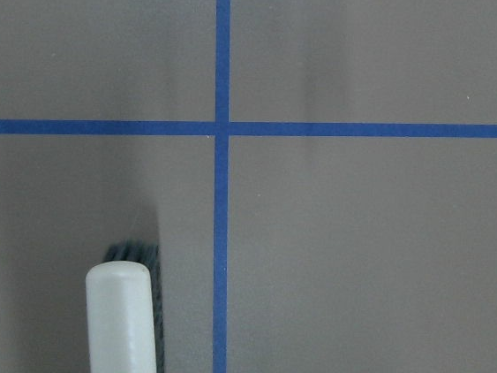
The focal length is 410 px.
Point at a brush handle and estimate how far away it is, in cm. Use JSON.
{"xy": [118, 285], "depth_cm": 23.9}
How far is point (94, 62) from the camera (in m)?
0.283
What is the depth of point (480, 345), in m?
0.320
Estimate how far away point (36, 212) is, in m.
0.286
